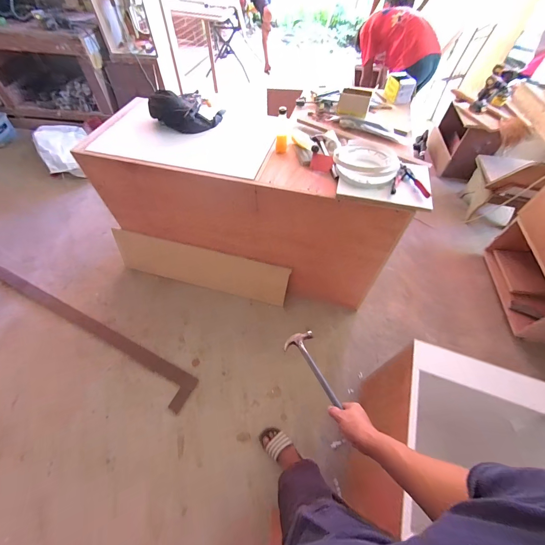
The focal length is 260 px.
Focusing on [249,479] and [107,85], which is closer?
[249,479]

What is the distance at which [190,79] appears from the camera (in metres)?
2.28

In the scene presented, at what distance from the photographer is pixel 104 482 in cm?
105.2

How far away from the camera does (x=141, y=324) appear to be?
1459 mm

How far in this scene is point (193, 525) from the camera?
0.97 meters

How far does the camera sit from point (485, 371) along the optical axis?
0.84m

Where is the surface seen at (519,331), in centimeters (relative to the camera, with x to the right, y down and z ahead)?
(128.1, 30.6, 135.7)

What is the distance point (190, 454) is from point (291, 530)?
0.77 meters

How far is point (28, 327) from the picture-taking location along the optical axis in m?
1.43

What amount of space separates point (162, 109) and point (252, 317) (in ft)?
3.65

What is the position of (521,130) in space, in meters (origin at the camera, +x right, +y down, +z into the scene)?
(1.447, -0.827, 1.520)

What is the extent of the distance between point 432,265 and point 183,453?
1.68 metres

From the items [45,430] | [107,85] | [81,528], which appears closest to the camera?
[81,528]

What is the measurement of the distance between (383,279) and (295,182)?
3.060 feet

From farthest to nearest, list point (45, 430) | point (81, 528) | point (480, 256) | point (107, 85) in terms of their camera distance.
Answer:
point (107, 85) > point (480, 256) > point (45, 430) > point (81, 528)

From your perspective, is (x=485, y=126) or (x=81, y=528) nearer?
(x=81, y=528)

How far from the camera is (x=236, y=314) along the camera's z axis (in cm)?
154.9

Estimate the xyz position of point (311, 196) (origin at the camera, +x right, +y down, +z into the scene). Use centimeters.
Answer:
(15.0, -29.2, 100.6)

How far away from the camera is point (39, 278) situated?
5.079 ft

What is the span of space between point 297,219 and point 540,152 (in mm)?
1666

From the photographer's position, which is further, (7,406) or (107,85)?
(107,85)

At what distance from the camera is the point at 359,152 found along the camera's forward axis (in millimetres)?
1048

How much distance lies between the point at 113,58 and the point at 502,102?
8.529 feet
